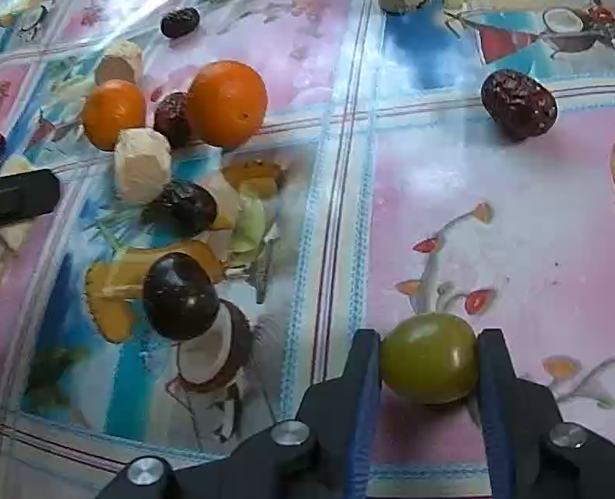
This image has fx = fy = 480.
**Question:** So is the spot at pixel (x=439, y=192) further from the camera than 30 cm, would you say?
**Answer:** No.

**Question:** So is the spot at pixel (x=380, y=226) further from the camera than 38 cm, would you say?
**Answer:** No.

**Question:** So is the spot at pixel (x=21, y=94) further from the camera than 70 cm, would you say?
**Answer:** No.

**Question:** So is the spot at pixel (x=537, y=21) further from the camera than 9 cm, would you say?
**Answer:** Yes.

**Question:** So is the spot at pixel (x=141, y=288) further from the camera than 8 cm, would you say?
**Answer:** Yes.

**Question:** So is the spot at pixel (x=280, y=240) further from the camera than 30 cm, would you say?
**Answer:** No.

